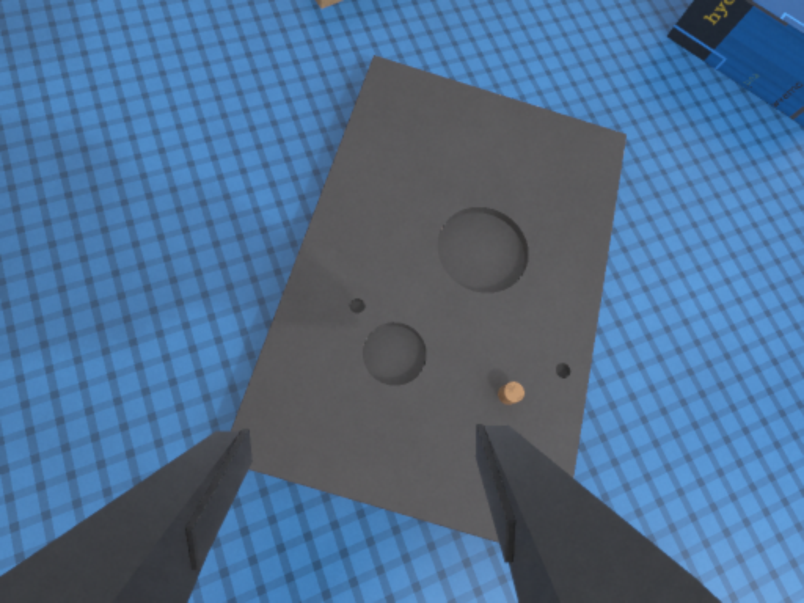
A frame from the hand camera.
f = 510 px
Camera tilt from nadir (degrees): 19
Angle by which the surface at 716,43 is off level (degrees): 90
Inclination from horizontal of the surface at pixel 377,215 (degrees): 0
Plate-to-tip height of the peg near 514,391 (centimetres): 1
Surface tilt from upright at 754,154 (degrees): 90
